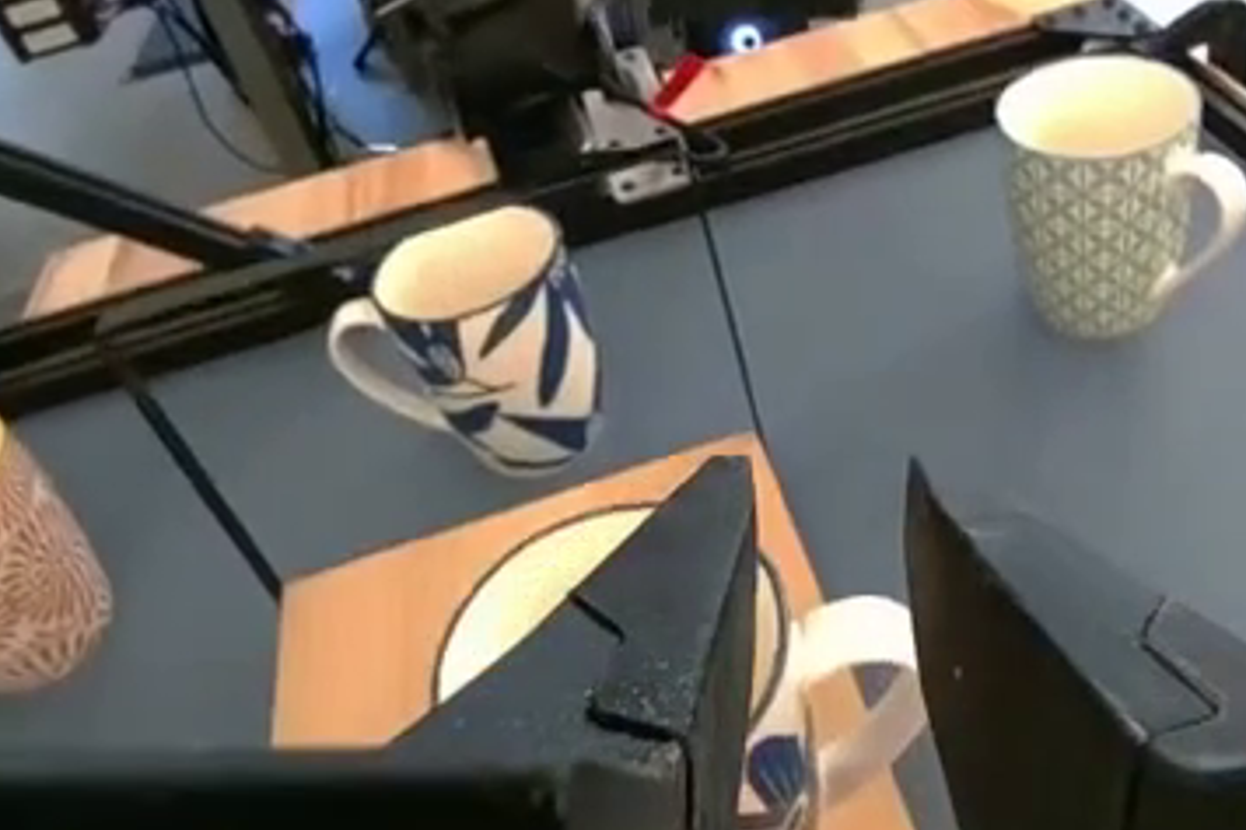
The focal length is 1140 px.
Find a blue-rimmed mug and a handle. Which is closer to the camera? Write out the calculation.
Blue-rimmed mug: pixel (477, 309), depth ≈ 45.7 cm
Handle: pixel (859, 632), depth ≈ 27.1 cm
Comparison: 27.1 < 45.7
Closer to the camera: handle
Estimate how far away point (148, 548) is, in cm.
54.2
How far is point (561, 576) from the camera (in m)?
0.285
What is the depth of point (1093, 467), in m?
0.471
